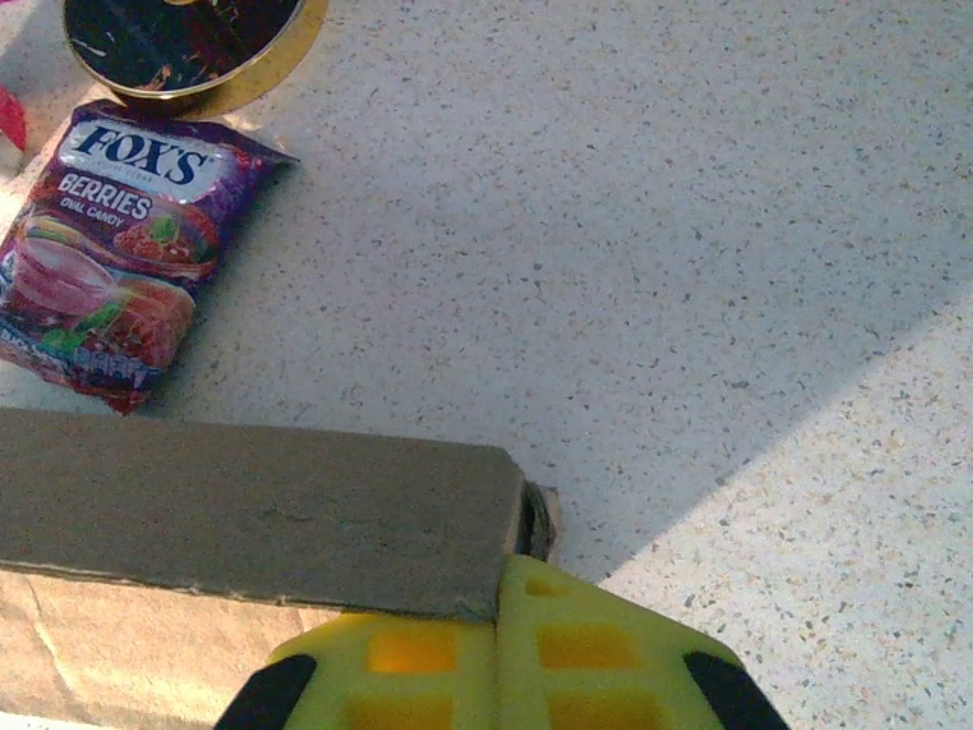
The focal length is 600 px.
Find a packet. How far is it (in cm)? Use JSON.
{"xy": [107, 253], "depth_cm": 28.4}
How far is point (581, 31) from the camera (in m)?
0.317
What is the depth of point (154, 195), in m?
0.287
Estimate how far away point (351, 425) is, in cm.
28.6
